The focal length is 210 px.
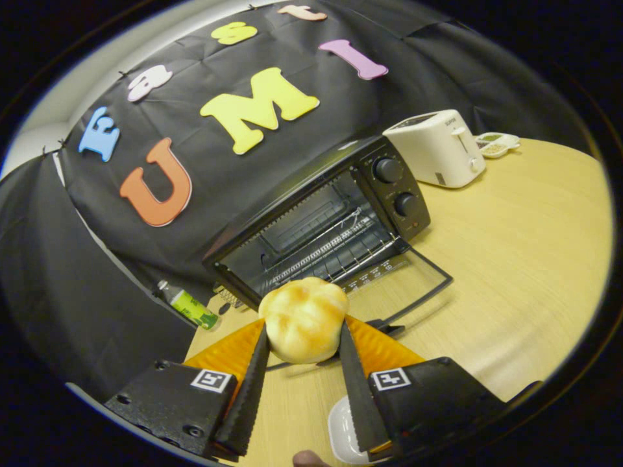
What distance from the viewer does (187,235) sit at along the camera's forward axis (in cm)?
63.8

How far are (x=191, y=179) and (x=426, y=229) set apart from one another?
0.68 m

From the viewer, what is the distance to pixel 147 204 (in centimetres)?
59.7

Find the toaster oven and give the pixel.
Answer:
(325,220)

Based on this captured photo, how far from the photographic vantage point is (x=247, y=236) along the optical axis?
270 millimetres

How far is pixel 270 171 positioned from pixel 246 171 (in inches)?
3.07

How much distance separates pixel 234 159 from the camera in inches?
23.72

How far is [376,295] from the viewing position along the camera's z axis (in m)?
0.29

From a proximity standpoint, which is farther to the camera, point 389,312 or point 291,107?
point 291,107

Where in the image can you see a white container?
[342, 431]

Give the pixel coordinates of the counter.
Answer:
(520,260)

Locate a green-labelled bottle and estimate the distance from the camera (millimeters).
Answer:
[187,303], 423 millimeters

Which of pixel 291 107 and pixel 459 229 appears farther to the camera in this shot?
pixel 291 107

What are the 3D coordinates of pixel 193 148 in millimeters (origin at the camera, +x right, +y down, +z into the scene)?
(-393, -335, 585)

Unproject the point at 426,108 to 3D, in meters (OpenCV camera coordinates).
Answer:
(0.459, -0.573, 0.603)

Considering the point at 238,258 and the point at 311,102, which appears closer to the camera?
the point at 238,258

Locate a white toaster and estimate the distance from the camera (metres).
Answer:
[439,148], 0.301 metres

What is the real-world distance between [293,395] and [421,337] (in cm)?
18.5

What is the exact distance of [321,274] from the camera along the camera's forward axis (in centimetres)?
34.4

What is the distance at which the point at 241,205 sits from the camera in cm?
63.1

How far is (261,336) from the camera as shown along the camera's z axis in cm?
10.9

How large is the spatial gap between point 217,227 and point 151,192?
0.31 meters

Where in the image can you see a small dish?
(497, 143)
